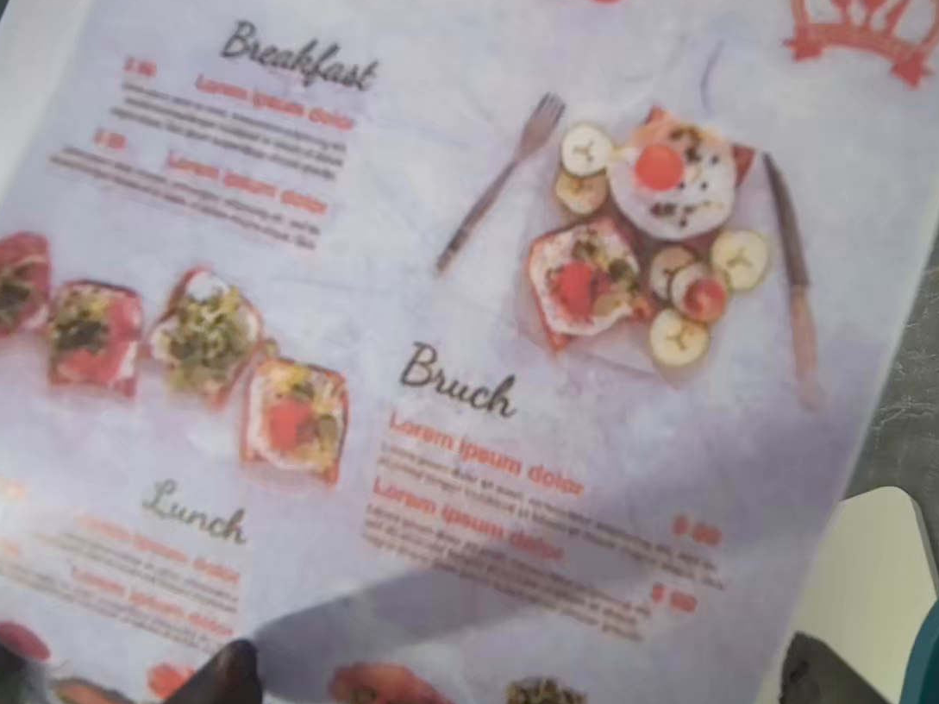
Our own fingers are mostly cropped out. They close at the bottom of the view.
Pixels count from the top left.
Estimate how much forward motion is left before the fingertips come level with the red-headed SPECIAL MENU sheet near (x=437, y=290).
Looking down the gripper's axis, the fingertips are behind the red-headed SPECIAL MENU sheet near (x=437, y=290) by 2.2cm.
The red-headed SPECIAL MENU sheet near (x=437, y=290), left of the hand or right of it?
For alignment with the red-headed SPECIAL MENU sheet near (x=437, y=290), the direction of travel is left.
